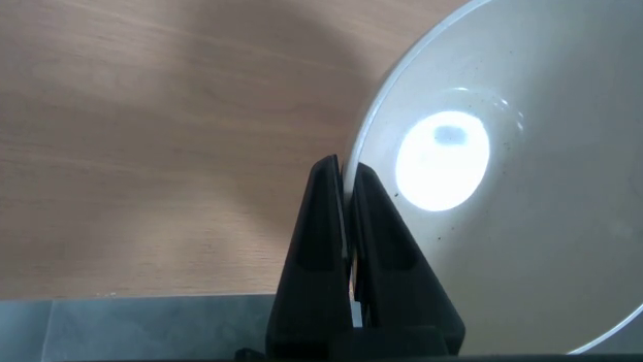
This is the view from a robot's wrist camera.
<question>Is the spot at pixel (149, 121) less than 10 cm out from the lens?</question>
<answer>no</answer>
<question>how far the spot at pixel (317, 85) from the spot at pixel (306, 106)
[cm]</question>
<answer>1.5 cm</answer>
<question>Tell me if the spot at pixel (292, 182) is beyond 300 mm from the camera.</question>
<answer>no</answer>
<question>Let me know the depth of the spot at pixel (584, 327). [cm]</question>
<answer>13.3 cm</answer>
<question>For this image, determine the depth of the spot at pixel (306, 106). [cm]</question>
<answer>16.9 cm</answer>
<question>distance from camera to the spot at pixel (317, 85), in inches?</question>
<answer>6.9 in</answer>
